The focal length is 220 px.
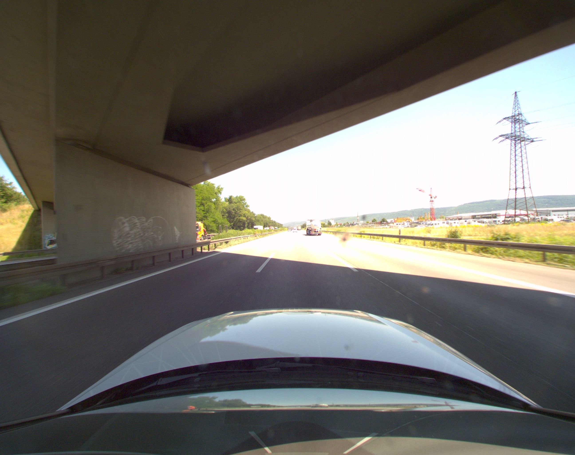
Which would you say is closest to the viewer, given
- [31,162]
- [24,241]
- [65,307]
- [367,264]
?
[65,307]

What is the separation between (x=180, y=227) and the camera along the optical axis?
45.1 feet

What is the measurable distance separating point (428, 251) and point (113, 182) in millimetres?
16627

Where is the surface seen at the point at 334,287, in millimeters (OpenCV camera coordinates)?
(1115, 1550, 5559)

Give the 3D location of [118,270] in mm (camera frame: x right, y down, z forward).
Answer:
(-7056, 1758, 8765)

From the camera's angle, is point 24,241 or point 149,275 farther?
point 24,241

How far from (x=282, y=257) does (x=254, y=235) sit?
2336 centimetres

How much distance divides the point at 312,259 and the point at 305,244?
10025mm

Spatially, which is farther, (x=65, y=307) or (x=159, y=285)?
(x=159, y=285)

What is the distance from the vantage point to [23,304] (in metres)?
4.44

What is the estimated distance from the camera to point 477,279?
6091 millimetres

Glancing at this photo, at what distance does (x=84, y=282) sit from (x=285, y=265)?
22.2ft

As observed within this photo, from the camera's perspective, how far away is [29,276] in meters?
5.13

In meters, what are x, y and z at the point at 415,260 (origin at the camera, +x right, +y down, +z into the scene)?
(5.66, 1.52, 9.80)

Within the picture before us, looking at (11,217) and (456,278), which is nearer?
(456,278)

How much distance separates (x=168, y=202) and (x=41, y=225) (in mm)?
31552

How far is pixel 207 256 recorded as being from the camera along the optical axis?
12151mm

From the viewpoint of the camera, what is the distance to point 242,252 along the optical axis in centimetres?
1368

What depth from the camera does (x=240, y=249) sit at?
16387 mm

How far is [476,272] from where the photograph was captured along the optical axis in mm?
7056

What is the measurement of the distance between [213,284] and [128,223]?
644cm

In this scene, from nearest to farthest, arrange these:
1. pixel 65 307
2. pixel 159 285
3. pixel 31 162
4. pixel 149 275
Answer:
1. pixel 65 307
2. pixel 159 285
3. pixel 149 275
4. pixel 31 162

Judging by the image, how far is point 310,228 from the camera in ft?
149
